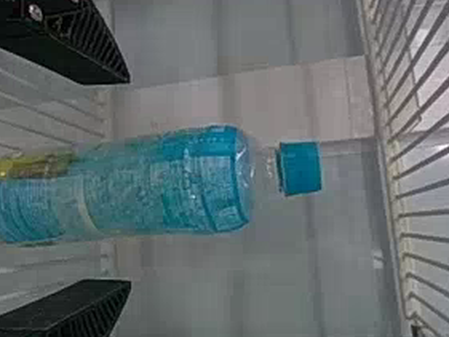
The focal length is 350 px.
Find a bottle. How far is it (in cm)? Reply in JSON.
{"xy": [173, 182], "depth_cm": 18.5}
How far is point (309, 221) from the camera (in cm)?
34.1
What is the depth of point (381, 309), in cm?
32.4
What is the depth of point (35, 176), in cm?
20.5
